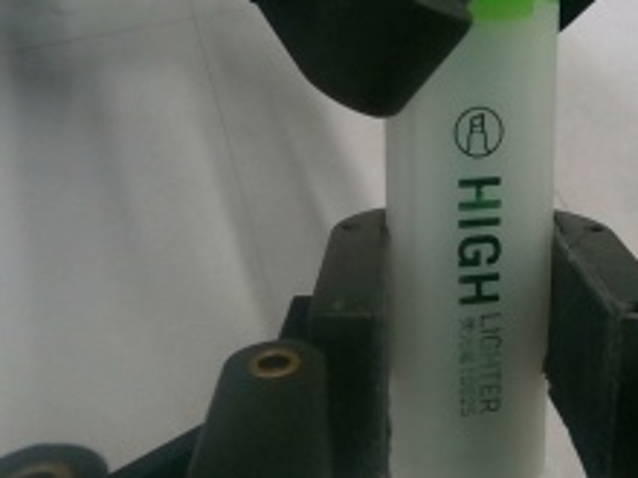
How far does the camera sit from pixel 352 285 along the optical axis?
0.254 ft

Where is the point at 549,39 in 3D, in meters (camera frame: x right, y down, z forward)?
(0.030, -0.027, 0.079)

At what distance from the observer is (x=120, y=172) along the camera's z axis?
0.209 m

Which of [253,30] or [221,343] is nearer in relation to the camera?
[221,343]

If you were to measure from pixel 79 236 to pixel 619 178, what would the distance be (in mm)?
166

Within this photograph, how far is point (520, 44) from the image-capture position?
3.05 inches

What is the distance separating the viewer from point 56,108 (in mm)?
227

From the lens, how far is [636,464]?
0.231 ft

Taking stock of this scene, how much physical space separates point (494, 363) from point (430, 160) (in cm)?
3.0

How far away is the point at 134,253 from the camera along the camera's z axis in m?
0.191

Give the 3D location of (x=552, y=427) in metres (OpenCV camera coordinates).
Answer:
(0.056, 0.045, 0.145)

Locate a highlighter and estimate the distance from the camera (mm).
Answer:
(471,259), 82 mm

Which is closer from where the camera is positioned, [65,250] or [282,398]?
[282,398]

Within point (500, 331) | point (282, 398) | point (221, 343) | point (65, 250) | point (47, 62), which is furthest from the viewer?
point (47, 62)

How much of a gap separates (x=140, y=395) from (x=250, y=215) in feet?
0.195

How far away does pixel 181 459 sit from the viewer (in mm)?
67

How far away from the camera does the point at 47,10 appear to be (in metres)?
0.258
